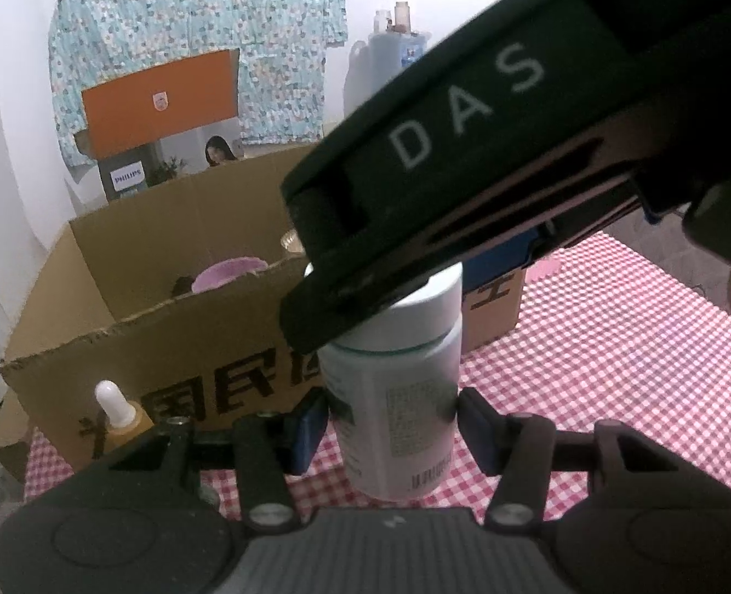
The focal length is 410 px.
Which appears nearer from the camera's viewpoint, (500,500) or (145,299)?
(500,500)

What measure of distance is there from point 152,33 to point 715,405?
2.04m

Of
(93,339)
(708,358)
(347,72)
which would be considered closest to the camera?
(93,339)

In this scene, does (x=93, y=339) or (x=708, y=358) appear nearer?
(x=93, y=339)

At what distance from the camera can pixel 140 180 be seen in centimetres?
103.7

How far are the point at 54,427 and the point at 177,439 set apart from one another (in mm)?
141

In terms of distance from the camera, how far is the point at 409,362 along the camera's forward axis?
0.11 metres

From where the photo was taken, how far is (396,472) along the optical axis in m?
0.13

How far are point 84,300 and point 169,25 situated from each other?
1698 mm

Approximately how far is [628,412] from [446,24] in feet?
6.86

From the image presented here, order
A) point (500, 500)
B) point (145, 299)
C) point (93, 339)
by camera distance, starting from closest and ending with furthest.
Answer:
point (500, 500)
point (93, 339)
point (145, 299)

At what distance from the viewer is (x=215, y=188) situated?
1.177 ft

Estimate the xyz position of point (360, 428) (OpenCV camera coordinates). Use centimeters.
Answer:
(-0.2, 4.1, 12.2)

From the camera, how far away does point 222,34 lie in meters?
1.44

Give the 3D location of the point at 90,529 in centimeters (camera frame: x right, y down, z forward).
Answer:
(-4.7, 3.8, 4.8)

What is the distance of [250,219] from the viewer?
1.265ft

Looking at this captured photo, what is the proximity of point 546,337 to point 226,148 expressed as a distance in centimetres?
112.9

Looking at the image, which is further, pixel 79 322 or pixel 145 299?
pixel 145 299

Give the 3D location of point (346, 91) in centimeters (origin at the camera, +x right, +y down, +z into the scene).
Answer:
(-10.2, -97.7, 176.7)

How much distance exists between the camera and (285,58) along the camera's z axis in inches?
62.67

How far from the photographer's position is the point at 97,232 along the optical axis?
31.7 centimetres

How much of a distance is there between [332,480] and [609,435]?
0.533 feet

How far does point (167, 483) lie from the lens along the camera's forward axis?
6.6 centimetres
